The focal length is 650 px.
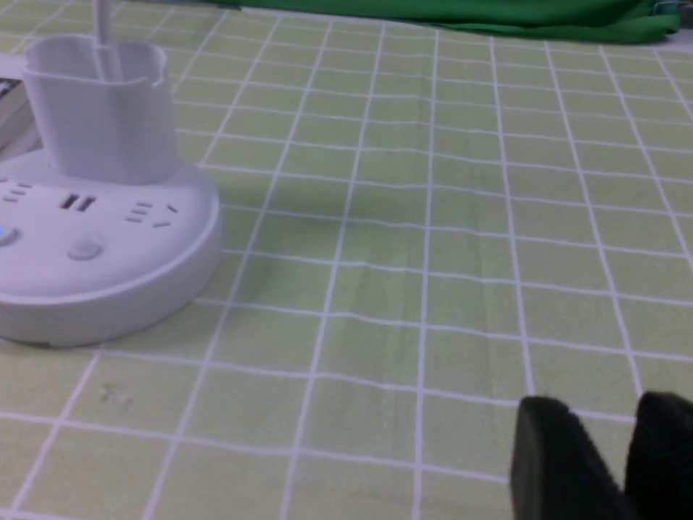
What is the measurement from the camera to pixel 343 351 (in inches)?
11.93

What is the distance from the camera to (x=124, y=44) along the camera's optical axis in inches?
13.17

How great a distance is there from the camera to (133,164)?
33.5 centimetres

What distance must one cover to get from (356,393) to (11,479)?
5.38 inches

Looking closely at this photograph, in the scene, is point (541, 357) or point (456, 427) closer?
point (456, 427)

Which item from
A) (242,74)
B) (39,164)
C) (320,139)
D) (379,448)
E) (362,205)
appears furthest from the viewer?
(242,74)

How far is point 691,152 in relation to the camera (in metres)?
0.465

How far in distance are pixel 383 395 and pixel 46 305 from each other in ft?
0.487

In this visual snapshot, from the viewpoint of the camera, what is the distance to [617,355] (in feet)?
1.010

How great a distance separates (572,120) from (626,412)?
27.7cm

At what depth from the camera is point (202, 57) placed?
55.4 centimetres

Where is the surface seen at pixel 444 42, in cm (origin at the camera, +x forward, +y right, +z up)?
(60.4, 9.0, 19.9)

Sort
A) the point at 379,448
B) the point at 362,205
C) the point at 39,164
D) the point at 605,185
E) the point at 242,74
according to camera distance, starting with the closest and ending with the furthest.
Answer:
1. the point at 379,448
2. the point at 39,164
3. the point at 362,205
4. the point at 605,185
5. the point at 242,74

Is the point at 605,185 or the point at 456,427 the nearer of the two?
the point at 456,427

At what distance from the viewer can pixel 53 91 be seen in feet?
1.031

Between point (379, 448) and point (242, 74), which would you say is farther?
point (242, 74)

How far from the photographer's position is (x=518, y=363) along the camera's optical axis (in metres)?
0.301

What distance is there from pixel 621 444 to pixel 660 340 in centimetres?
7.2

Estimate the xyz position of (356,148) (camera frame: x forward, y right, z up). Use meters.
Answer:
(0.450, 0.007, 0.076)

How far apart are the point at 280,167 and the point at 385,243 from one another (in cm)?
10.1

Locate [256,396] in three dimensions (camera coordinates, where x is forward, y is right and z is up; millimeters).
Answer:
(280, -38, -58)

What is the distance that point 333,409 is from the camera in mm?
276

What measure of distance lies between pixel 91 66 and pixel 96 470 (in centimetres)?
20.3
